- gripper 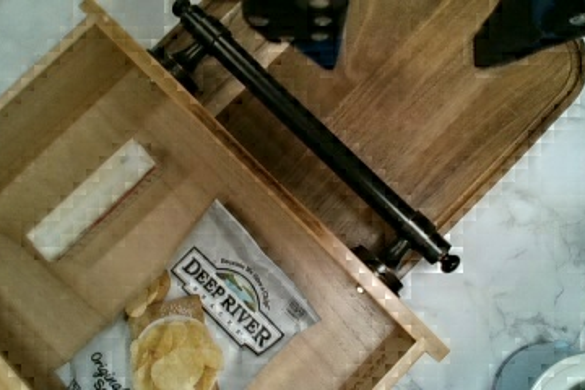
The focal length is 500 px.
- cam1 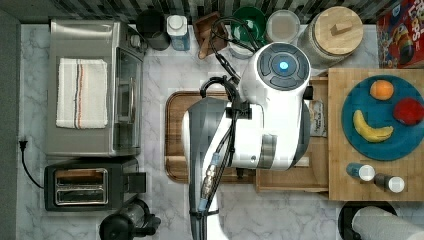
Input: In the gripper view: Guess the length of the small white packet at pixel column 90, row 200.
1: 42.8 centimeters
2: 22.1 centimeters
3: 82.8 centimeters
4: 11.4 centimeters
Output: 4
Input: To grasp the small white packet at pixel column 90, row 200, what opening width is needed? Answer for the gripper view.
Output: 2.9 centimeters
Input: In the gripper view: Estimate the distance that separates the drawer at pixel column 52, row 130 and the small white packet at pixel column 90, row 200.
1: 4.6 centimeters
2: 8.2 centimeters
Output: 2
